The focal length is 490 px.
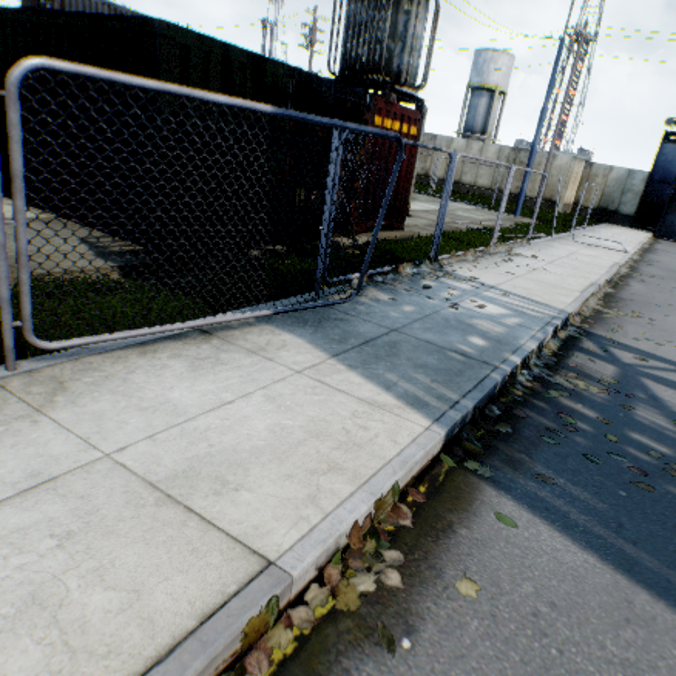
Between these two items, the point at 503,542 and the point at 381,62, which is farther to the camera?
the point at 381,62

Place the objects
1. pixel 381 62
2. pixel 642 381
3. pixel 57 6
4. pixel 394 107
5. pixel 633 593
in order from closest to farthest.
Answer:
pixel 633 593 < pixel 642 381 < pixel 394 107 < pixel 381 62 < pixel 57 6

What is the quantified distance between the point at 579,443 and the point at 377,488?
2373mm

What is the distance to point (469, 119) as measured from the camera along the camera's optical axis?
51352mm

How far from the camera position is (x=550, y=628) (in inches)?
97.8

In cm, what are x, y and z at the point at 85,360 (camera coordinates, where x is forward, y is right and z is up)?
(430, -206, -20)

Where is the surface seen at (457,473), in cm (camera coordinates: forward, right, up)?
(374, 95, -106)

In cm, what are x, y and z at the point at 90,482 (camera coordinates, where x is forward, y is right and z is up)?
(292, -139, -83)

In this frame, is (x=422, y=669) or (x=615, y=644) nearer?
(x=422, y=669)

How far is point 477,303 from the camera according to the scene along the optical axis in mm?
7837

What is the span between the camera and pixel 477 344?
19.6ft

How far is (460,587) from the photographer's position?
106 inches

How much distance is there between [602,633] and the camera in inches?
97.8

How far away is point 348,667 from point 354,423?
1.86 metres

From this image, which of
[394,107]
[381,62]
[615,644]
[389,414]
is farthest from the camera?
[381,62]

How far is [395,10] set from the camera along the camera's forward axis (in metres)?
14.6

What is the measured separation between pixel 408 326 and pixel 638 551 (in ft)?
12.2

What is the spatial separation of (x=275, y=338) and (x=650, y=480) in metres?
3.79

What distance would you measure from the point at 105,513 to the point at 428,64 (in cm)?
1634

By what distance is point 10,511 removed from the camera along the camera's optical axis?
265 centimetres

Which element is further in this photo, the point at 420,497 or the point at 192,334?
the point at 192,334

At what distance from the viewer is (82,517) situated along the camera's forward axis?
266 cm

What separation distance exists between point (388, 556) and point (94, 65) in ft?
26.5
